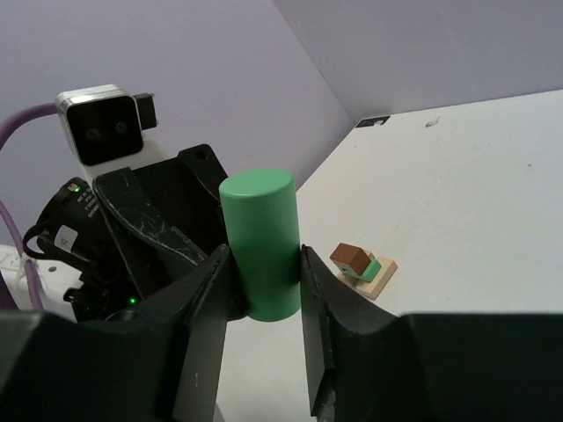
the wood block tower seen at 361,268 to the point at 475,32 straight line (metres): 0.433
measured depth of the point at 475,32 (metres): 0.554
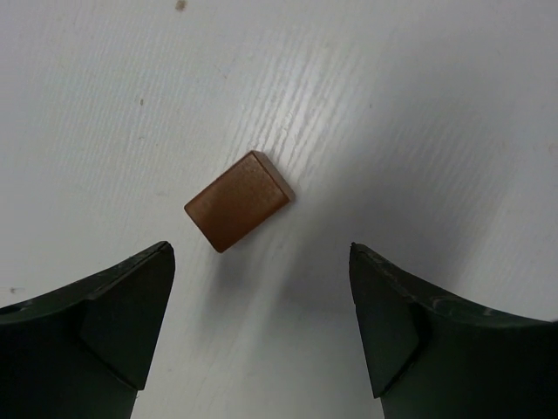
the point at 435,48 to the brown block seen at 238,201 straight line (metres): 0.122
measured depth of the point at 238,237 (metres): 0.164
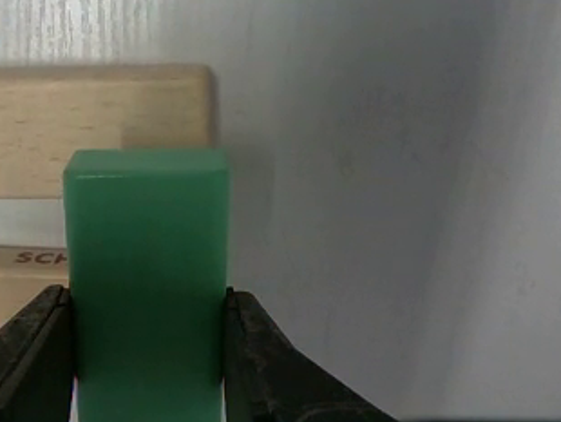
the point at 505,58 to the worktop seen at 518,147 straight line (metres): 0.022
measured depth of the worktop seen at 518,147 (metres): 0.185
